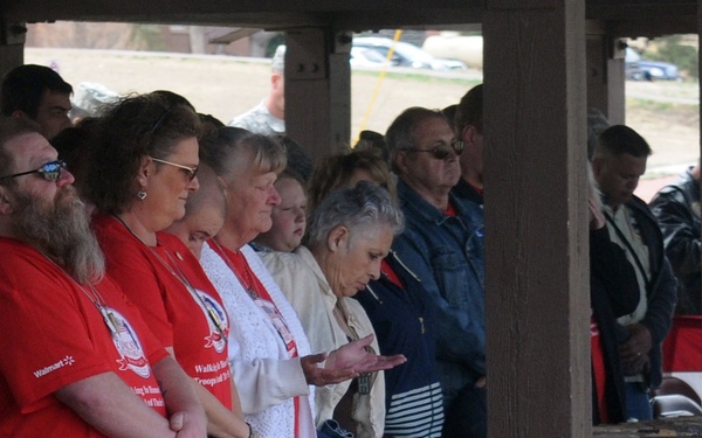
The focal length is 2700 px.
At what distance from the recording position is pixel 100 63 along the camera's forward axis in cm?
5153

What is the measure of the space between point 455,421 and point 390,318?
73 cm

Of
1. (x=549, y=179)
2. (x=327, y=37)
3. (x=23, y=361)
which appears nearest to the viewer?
(x=23, y=361)

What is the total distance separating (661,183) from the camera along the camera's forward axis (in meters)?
41.3

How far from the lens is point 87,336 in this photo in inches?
230

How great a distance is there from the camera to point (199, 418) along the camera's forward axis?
20.8 ft

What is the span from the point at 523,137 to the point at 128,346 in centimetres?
127

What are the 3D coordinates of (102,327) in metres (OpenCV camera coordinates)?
(-0.55, 0.24, 5.99)

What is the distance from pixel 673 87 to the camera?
200 feet

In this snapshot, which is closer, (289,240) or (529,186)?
(529,186)

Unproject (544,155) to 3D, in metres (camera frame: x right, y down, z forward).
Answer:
(0.49, -0.16, 6.80)

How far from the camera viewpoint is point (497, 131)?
6914 millimetres

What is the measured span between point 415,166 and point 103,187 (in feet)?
12.2

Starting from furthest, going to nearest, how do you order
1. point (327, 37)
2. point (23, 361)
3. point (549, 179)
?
point (327, 37), point (549, 179), point (23, 361)

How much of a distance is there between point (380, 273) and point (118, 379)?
3.41 meters

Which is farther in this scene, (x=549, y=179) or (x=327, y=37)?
(x=327, y=37)

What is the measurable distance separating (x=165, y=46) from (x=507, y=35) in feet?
187

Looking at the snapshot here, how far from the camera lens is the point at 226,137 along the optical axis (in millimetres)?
7980

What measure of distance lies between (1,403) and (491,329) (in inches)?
65.3

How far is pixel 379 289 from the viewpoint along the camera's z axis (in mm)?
9242

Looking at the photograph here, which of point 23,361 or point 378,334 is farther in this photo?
point 378,334

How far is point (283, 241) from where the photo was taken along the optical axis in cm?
876

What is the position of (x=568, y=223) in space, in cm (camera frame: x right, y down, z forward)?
(54, 1, 677)
